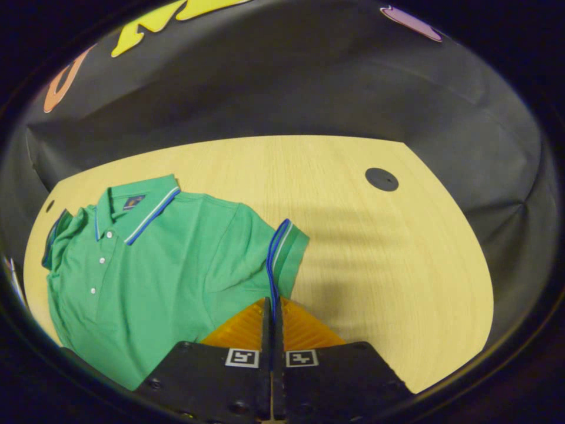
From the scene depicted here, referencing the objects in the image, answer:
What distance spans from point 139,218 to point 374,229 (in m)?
0.270

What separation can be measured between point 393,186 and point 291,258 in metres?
0.182

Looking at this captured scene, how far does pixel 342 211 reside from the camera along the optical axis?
0.200 metres

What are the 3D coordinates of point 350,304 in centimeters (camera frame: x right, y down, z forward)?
(5.9, 8.9, 13.6)

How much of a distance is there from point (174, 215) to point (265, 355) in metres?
0.187

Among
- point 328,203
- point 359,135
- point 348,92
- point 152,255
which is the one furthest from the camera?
point 359,135

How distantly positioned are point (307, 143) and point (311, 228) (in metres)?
0.183

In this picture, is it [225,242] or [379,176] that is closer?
[225,242]

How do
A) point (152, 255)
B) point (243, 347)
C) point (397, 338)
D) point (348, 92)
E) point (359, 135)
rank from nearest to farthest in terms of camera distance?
point (243, 347) → point (397, 338) → point (152, 255) → point (348, 92) → point (359, 135)

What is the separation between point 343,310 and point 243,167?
22.7 centimetres

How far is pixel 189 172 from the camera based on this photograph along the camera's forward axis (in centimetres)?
24.7

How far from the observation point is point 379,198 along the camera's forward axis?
214 mm

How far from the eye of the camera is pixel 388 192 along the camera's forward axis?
8.72 inches

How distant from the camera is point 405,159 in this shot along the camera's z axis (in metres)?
0.277

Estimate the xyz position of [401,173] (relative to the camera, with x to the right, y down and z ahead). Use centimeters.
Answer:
(18.9, -7.0, 24.9)

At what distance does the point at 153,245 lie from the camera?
158mm

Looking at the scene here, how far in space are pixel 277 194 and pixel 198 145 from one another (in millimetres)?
208

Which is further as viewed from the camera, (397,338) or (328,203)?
(328,203)

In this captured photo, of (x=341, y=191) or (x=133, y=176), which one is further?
(x=133, y=176)

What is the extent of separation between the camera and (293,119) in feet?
1.060

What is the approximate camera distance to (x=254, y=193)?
217 mm

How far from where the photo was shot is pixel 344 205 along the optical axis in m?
0.206

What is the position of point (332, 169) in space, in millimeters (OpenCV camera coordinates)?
(69, -65, 247)
